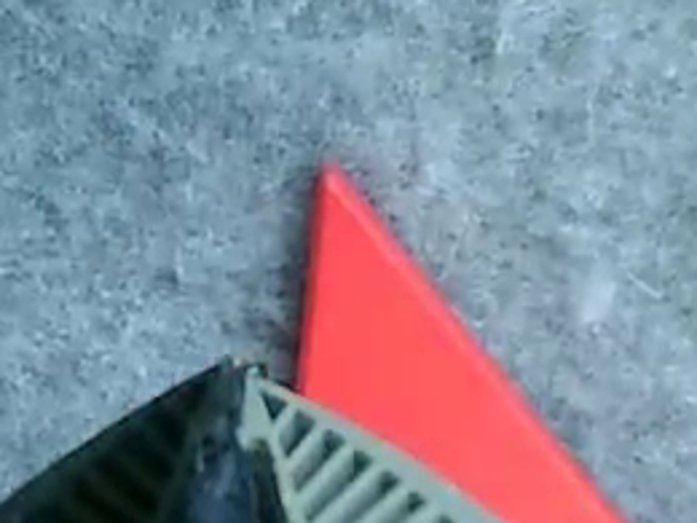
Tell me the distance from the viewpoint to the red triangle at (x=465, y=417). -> 14.7 cm
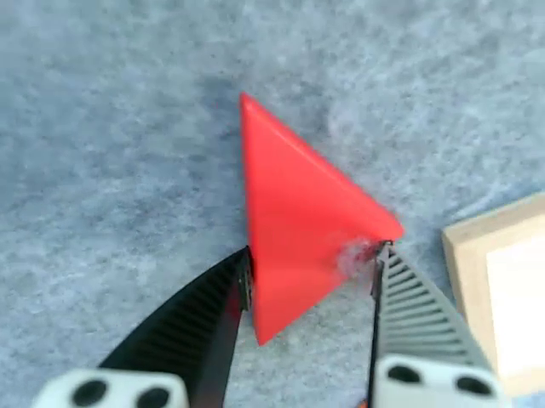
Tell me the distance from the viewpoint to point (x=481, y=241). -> 11.4 cm
